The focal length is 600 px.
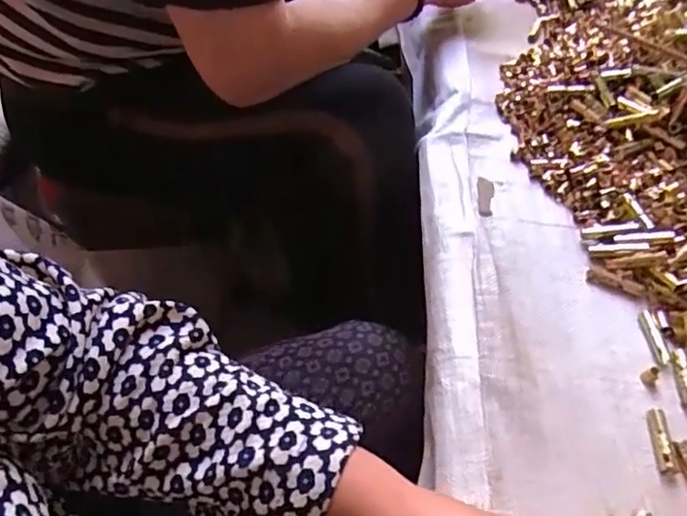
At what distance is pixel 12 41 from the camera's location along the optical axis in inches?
21.45

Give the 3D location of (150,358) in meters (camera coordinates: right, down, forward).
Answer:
(-0.107, 0.055, 0.318)

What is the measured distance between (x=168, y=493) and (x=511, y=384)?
22.1 cm

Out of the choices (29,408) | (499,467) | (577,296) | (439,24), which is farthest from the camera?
(439,24)

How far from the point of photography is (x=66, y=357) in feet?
0.977

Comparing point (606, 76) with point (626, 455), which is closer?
point (626, 455)

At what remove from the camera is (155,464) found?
313mm

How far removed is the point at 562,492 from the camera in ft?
1.184

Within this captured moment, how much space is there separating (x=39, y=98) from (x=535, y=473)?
571 mm

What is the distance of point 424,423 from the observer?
0.438 m

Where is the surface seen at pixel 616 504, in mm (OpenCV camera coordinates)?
(155, 142, 361)

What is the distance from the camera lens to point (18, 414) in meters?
0.288

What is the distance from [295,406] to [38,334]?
13.8cm

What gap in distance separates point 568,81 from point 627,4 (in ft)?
0.546

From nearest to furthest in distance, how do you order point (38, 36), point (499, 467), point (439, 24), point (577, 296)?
point (499, 467) → point (577, 296) → point (38, 36) → point (439, 24)

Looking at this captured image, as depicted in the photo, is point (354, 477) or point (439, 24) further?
point (439, 24)

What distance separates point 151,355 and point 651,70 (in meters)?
0.481

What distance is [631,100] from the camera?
21.07 inches

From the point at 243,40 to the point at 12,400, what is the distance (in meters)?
0.353

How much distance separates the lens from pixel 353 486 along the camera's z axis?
291 mm

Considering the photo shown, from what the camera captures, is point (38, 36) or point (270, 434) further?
point (38, 36)

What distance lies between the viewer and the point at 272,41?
512 millimetres

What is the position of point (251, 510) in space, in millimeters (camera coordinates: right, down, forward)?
(-49, 130, 306)
